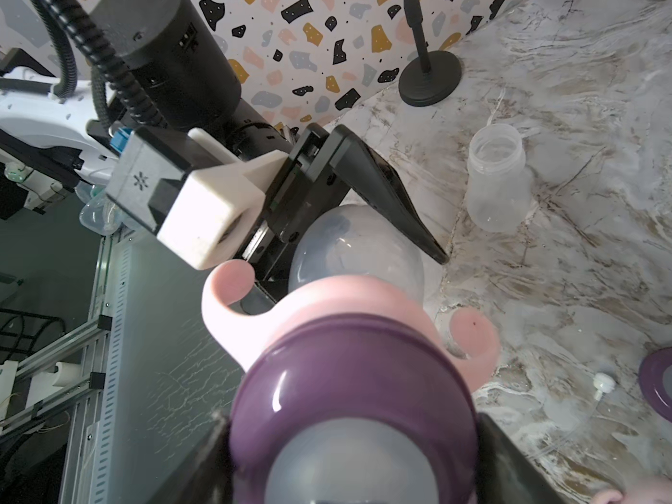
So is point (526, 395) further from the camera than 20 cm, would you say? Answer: yes
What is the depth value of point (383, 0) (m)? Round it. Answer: approx. 0.58 m
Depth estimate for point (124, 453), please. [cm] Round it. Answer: approx. 58 cm
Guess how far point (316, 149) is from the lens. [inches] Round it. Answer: approx. 7 in
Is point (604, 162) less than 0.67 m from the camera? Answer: yes
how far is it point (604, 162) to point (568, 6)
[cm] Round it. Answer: approx. 31 cm
